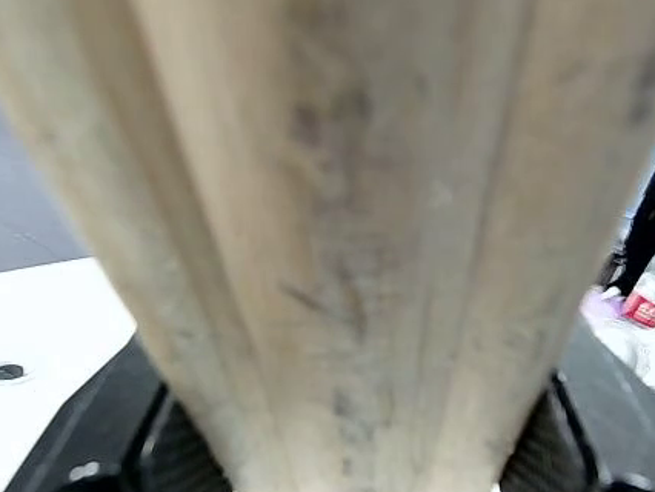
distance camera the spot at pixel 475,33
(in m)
roughly 0.033 m
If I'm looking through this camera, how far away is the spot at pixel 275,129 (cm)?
roughly 3.7 cm
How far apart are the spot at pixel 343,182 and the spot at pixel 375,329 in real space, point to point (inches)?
roughly 0.7 in
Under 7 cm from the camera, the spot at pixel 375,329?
yes
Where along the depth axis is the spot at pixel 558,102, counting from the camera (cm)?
roughly 3.5 cm
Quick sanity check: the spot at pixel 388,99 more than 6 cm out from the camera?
no
